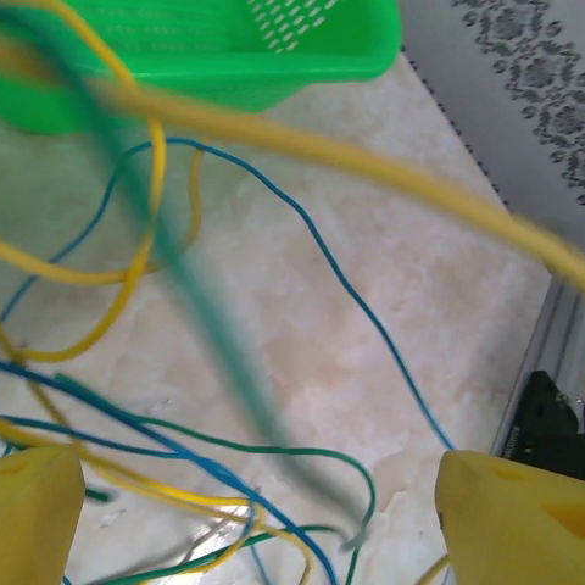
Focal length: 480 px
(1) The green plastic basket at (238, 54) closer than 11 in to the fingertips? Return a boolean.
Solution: true
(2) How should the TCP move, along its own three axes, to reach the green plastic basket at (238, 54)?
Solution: left by 0.4 in, then up by 3.0 in, then forward by 6.2 in
